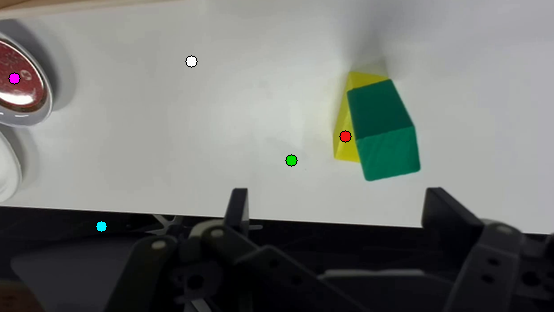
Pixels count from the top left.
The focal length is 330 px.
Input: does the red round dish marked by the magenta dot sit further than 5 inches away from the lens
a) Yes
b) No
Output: a) Yes
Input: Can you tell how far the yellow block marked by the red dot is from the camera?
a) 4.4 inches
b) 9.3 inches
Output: b) 9.3 inches
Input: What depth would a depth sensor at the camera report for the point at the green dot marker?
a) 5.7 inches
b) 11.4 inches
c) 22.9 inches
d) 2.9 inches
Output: b) 11.4 inches
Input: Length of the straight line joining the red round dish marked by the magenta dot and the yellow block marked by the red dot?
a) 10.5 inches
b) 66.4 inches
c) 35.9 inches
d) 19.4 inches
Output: a) 10.5 inches
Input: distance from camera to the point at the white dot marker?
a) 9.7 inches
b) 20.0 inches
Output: a) 9.7 inches
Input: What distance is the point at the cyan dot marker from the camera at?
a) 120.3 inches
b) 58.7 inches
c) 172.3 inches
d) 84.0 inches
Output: b) 58.7 inches
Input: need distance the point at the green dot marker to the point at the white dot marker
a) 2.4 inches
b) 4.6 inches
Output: b) 4.6 inches
